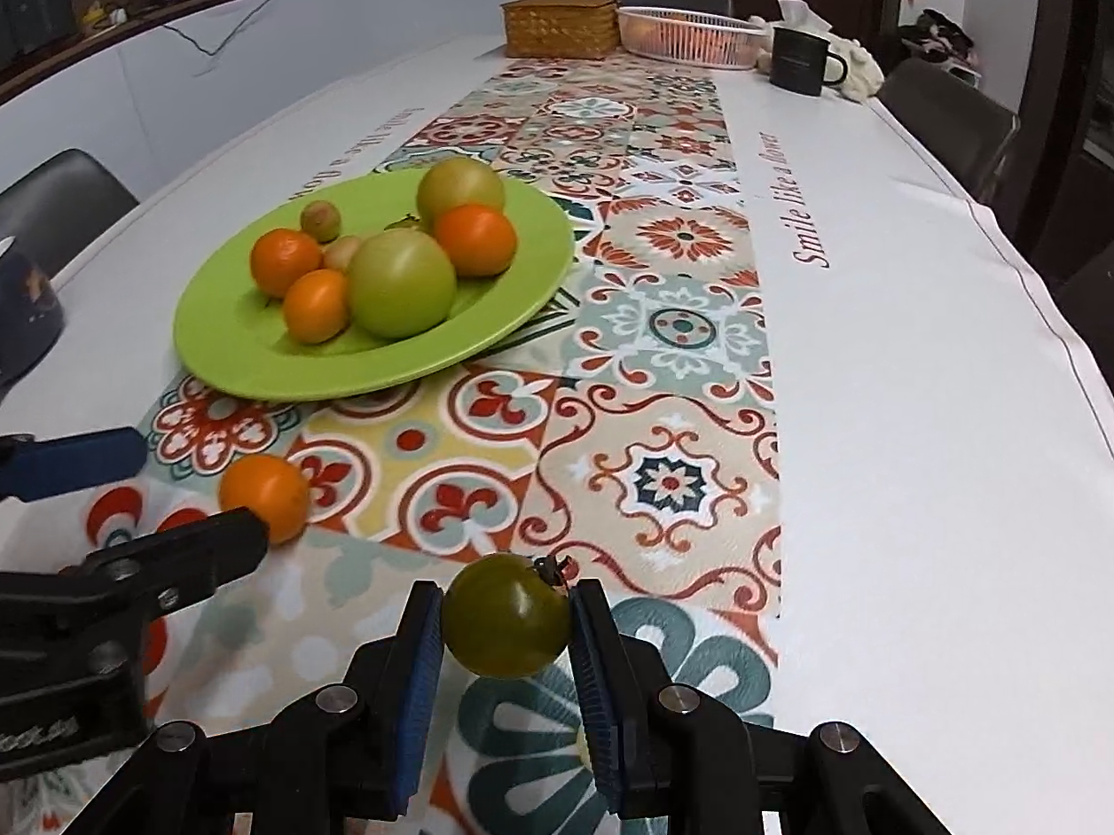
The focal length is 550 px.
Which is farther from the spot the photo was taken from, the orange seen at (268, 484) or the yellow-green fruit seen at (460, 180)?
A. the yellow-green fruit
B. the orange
A

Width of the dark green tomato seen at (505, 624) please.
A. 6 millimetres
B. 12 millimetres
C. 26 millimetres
C

